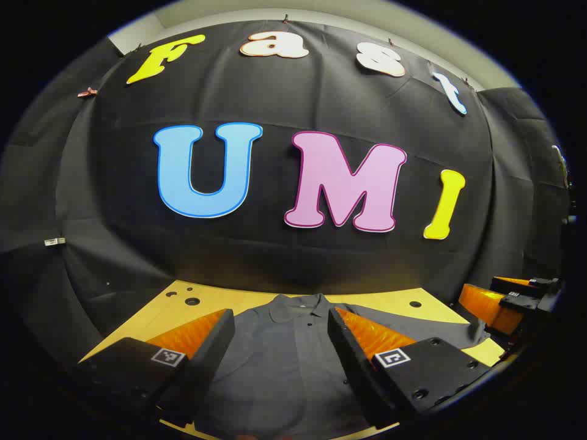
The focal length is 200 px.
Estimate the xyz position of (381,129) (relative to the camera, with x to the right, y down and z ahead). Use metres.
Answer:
(0.275, -0.313, 0.498)

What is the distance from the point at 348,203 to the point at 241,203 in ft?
1.01

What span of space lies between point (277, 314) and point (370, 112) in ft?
2.55

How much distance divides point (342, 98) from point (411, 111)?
24.5 centimetres

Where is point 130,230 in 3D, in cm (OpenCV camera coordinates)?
(-60.1, 4.1, 53.9)

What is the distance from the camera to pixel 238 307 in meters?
0.58

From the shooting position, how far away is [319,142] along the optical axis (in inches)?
19.59

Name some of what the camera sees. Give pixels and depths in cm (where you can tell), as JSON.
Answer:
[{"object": "black cloth wall", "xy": [318, 256], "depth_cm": 62.1}, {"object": "yellow table", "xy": [381, 302], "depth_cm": 65.0}, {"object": "garment", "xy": [282, 360], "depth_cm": 35.3}, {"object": "sleeve", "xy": [428, 326]}]

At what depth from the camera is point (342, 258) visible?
2.061ft

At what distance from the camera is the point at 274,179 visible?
0.53 metres

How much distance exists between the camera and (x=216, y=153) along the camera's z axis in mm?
490

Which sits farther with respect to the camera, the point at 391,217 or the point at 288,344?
the point at 391,217

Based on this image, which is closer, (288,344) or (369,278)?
(288,344)

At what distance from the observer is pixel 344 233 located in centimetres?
59.1

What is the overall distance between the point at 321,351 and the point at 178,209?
61.7 centimetres

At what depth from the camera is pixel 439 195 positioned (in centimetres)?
56.4

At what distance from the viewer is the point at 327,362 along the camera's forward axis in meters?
0.35

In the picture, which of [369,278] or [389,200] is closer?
[389,200]
